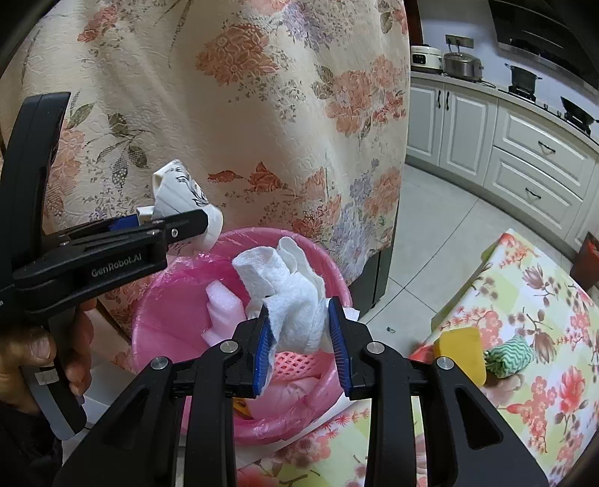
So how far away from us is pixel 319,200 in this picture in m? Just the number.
0.312

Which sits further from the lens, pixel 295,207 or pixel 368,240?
pixel 368,240

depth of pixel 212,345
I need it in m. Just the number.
0.304

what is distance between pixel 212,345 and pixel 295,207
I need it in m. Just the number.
0.233

